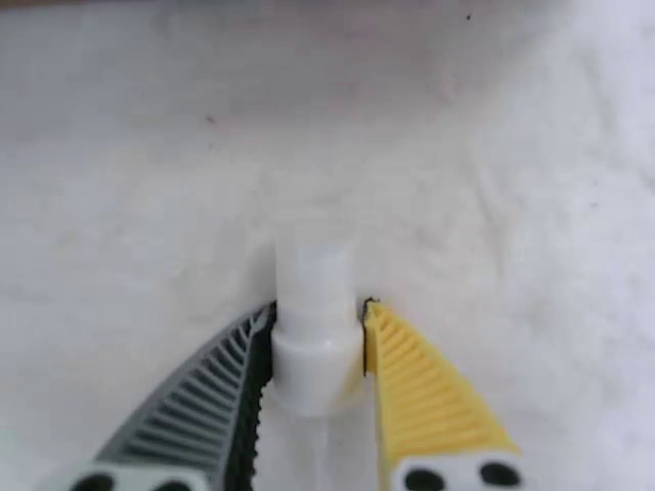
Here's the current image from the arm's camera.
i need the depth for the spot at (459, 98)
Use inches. 4.7 in, roughly.
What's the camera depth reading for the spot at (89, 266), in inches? I'd estimate 5.0 in.
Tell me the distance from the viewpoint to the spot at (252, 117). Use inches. The spot at (252, 117) sits about 4.8 in away.
